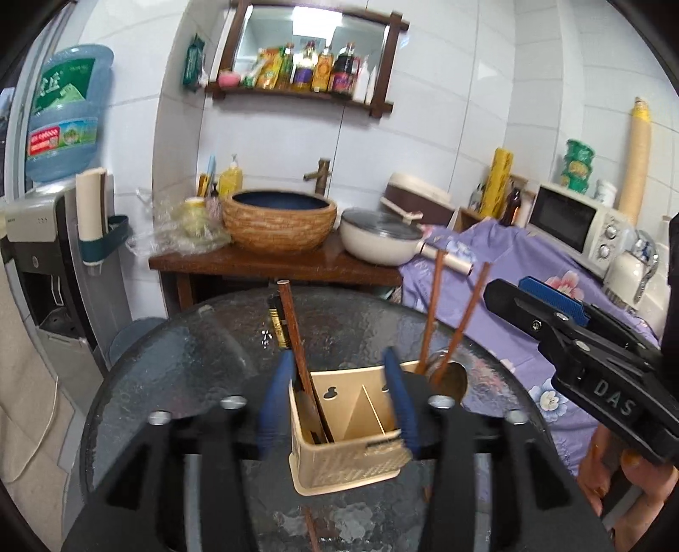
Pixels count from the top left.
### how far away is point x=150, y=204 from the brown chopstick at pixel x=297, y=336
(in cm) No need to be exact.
~74 cm

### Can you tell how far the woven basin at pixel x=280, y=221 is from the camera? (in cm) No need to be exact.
~69 cm

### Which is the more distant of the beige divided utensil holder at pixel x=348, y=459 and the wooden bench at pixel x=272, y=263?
the wooden bench

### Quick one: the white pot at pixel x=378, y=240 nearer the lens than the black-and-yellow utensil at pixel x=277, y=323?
no

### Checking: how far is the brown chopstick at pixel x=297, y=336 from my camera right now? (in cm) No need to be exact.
~18 cm

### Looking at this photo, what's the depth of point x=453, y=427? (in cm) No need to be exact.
~7 cm

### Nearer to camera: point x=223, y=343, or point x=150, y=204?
point x=223, y=343

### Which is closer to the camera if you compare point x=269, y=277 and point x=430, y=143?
point x=269, y=277

